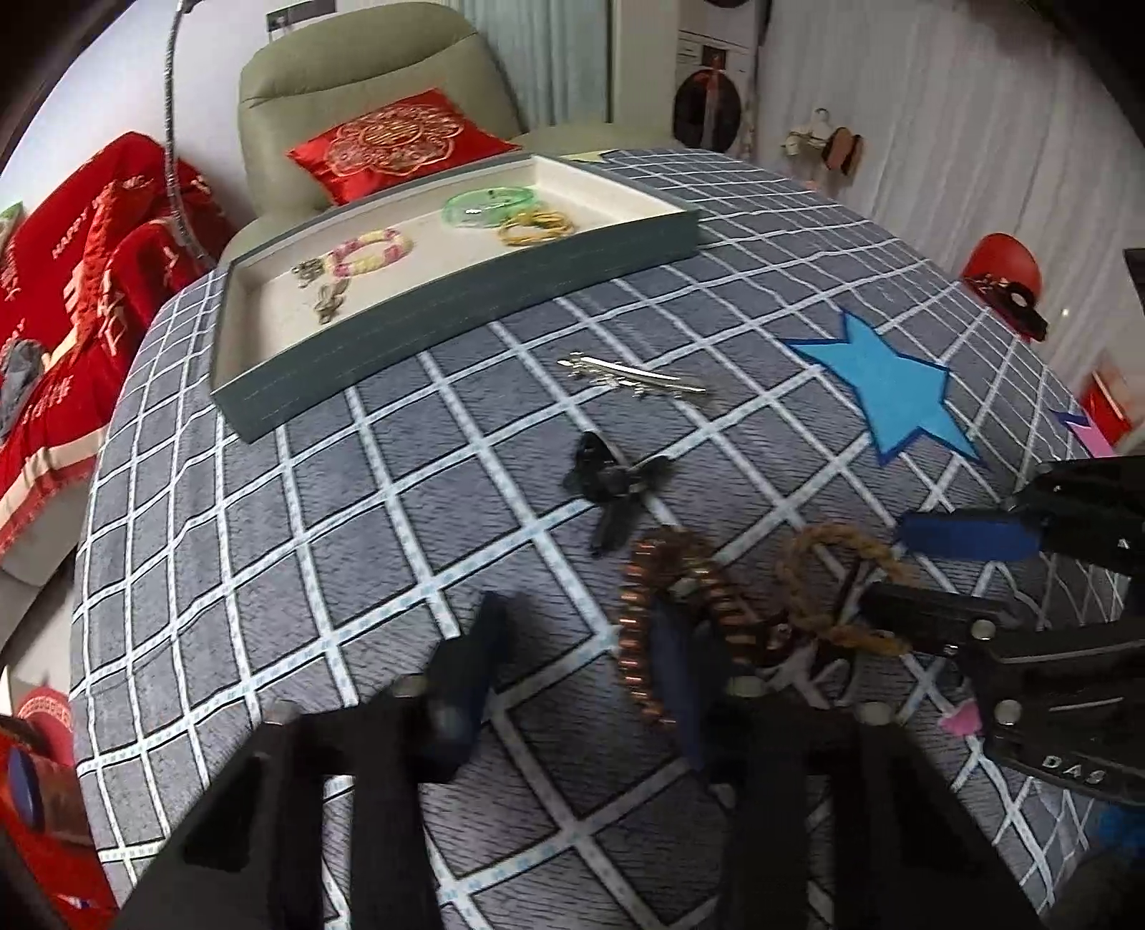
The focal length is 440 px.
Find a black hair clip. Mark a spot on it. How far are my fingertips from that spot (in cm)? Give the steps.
Where the fingertips would meet: pixel (576, 604), depth ≈ 13.1 cm
Black hair clip: pixel (598, 476), depth ≈ 13.6 cm
Forward = object depth − fingertip depth = 13.6 − 13.1 = 0.5 cm
Right of the fingertips ≈ 0.7 cm
Down from the fingertips ≈ -3.9 cm
Straight-line distance = √(forward² + right² + down²) = √(0.5² + 0.7² + (-3.9)²) = 4.0 cm
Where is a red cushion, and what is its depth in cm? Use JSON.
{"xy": [415, 136], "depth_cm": 66.7}
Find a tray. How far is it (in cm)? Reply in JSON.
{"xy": [276, 363], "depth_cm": 15.1}
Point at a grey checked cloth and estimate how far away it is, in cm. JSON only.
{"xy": [304, 566], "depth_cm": 13.4}
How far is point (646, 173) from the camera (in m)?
0.387
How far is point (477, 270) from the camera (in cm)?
18.1
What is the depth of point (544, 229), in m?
0.273
